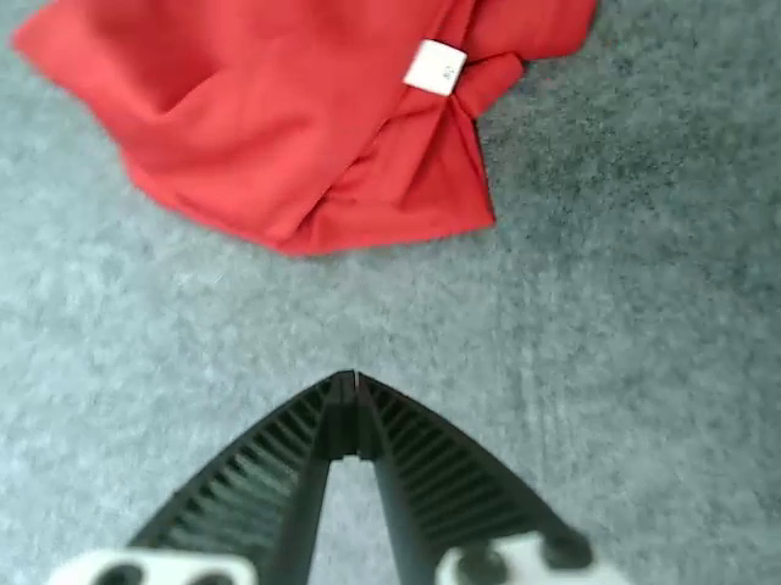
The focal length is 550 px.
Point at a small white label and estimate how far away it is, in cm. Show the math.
Pixel: (435, 70)
Edge pixels: (426, 90), (445, 44)
Size in the image = √((445 - 426)² + (90 - 44)²) = 50 px
Physical size ≈ 1.5 cm
Distance from the camera = focal length × physical size / size in the image = 550 × 1.5 / 50 = 16.5 cm
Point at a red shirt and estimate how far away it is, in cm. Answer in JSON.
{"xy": [266, 118], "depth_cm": 18.5}
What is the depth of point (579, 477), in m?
0.217
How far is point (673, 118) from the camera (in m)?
0.200
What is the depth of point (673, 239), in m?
0.202
